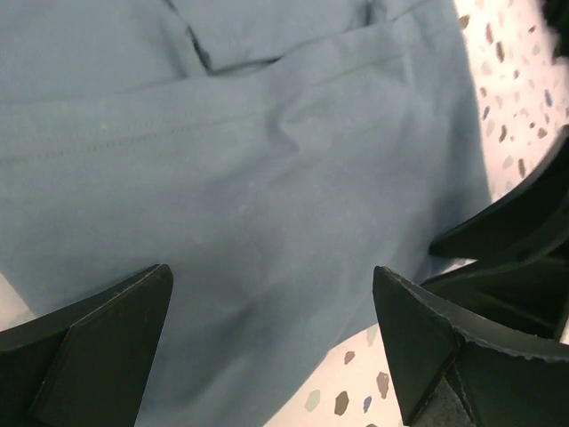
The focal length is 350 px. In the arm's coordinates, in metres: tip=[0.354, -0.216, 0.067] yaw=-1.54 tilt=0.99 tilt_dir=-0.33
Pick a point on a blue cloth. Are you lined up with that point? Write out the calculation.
Blue cloth: at (291, 175)
Where the gripper would land if it went straight down: (239, 267)
Gap right in the picture ≈ 0.034 m
Gap up in the picture ≈ 0.051 m
Picture right, in the arm's axes = (cos(yaw), sin(yaw)) = (cos(-1.54), sin(-1.54)) = (0.031, -1.000)
Picture up, in the arm's axes = (-sin(yaw), cos(yaw)) = (1.000, 0.031)
Move = gap right × picture right + gap up × picture up = 0.034 × (0.031, -1.000) + 0.051 × (1.000, 0.031) = (0.052, -0.032) m
Target = tip + move = (0.354, -0.216) + (0.052, -0.032) = (0.406, -0.248) m
Length of the move = √(0.052² + (-0.032)²) = 0.061 m
Lined up (within 0.02 m)? 0.061 ≥ 0.02, so no
